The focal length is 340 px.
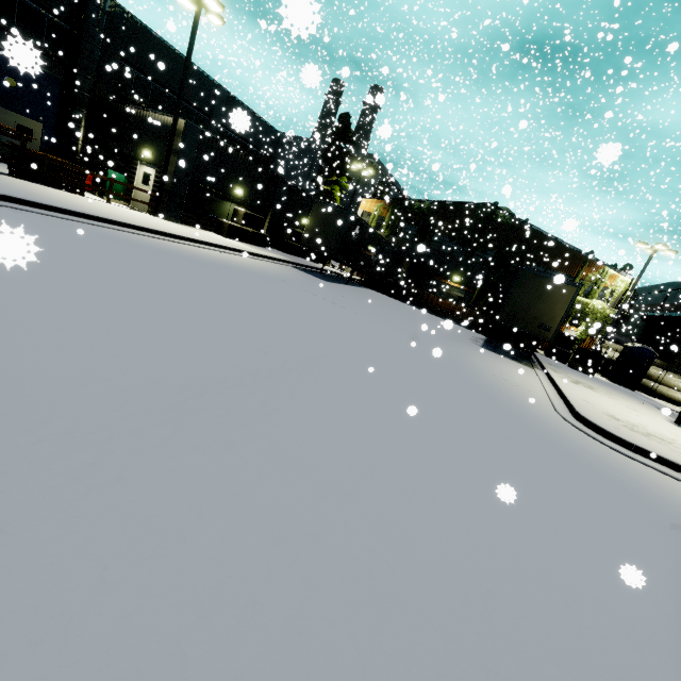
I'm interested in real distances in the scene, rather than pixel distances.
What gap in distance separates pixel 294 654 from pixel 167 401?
2481 millimetres

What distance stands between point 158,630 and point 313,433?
229 cm

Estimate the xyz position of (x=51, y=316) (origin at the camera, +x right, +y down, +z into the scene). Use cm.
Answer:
(-364, -30, 429)

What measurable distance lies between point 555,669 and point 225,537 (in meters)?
2.31

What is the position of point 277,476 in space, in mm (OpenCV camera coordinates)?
(-556, 1192, 2992)

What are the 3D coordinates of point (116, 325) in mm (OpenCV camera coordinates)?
(-3091, -213, 4699)

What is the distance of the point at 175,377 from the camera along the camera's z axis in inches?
155

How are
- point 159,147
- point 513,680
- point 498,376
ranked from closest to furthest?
point 513,680 < point 498,376 < point 159,147

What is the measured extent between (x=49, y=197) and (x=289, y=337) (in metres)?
11.0

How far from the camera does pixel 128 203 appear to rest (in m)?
19.4

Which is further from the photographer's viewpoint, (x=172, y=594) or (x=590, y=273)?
(x=590, y=273)

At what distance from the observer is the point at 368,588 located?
2.27 m

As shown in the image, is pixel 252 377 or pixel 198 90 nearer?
pixel 252 377

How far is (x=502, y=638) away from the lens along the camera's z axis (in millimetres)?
2275

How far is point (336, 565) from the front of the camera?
235cm

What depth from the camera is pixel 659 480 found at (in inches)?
267

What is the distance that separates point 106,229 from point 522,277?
1694 centimetres

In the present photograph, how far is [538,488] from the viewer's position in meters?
4.55

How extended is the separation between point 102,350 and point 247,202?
21158 mm

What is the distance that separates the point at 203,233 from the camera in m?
18.6

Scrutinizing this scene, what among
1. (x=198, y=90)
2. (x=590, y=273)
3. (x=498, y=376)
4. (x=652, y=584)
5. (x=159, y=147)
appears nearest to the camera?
(x=652, y=584)

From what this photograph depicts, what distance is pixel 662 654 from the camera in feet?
8.62

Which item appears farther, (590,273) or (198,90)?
(590,273)
